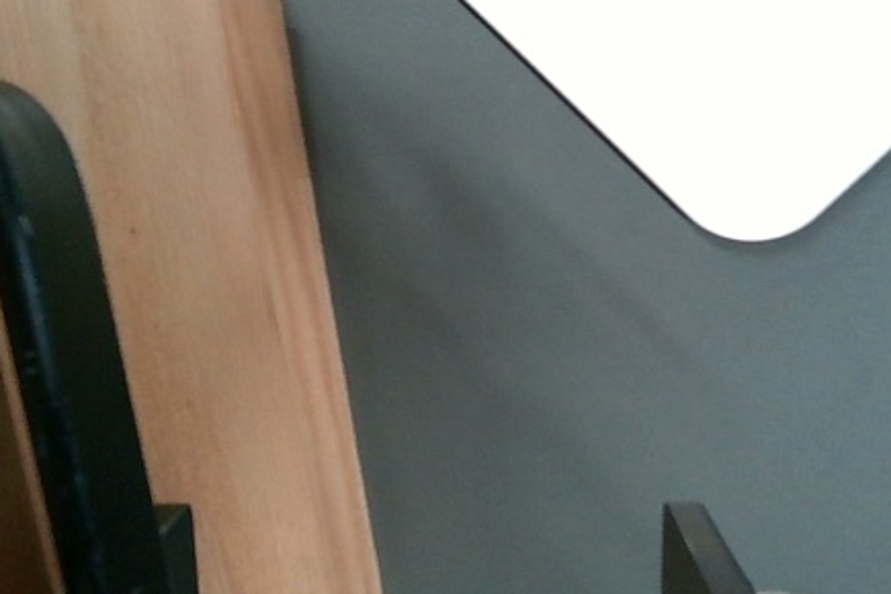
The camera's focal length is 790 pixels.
1. Which way and how far, horizontally and vertically, to line the fingers up with the handle located at x=46, y=349? Measure in cm.
Move 4.5 cm left and 4.6 cm up.
